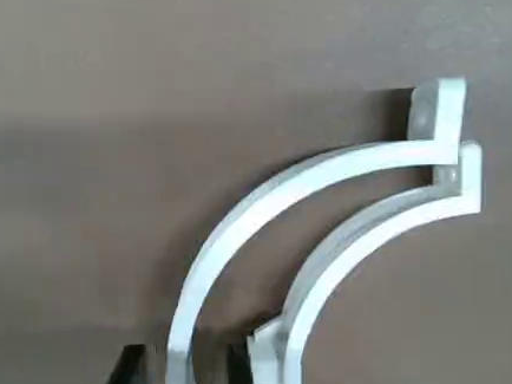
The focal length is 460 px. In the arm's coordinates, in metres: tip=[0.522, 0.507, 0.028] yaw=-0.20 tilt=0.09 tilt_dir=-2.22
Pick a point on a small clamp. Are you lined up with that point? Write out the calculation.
Small clamp: pixel (353, 236)
Spot straight below the gripper: (188, 364)
Offset right in the picture ≈ 0.056 m
Offset up in the picture ≈ 0.043 m
Picture right, in the arm's axes = (cos(yaw), sin(yaw)) = (cos(-0.20), sin(-0.20)) = (0.980, -0.199)
Picture up, in the arm's axes = (-sin(yaw), cos(yaw)) = (0.199, 0.980)
Move = offset right × picture right + offset up × picture up = 0.056 × (0.980, -0.199) + 0.043 × (0.199, 0.980) = (0.063, 0.031) m
Goal = tip + move = (0.522, 0.507) + (0.063, 0.031) = (0.585, 0.538) m
Distance to move = √(0.063² + 0.031²) = 0.070 m
Lined up (within 0.02 m)? 0.070 ≥ 0.02, so no
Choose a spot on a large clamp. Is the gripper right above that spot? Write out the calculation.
Large clamp: pixel (212, 260)
Spot straight below the gripper: (188, 364)
Offset right in the picture ≈ 0.009 m
Offset up in the picture ≈ 0.037 m
Picture right, in the arm's axes = (cos(yaw), sin(yaw)) = (cos(-0.20), sin(-0.20)) = (0.980, -0.199)
Picture up, in the arm's axes = (-sin(yaw), cos(yaw)) = (0.199, 0.980)
Move = offset right × picture right + offset up × picture up = 0.009 × (0.980, -0.199) + 0.037 × (0.199, 0.980) = (0.016, 0.034) m
Goal = tip + move = (0.522, 0.507) + (0.016, 0.034) = (0.538, 0.541) m
Distance to move = √(0.016² + 0.034²) = 0.038 m
Lined up (within 0.02 m)? 0.038 ≥ 0.02, so no
